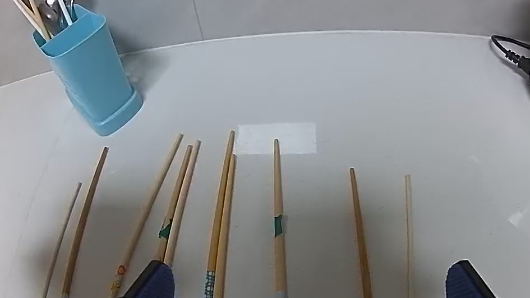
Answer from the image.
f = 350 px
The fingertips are 6.4 in off the work surface.
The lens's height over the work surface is 11.4 in.
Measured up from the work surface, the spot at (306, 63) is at 0.0 in.
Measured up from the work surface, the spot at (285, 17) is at 1.2 in.
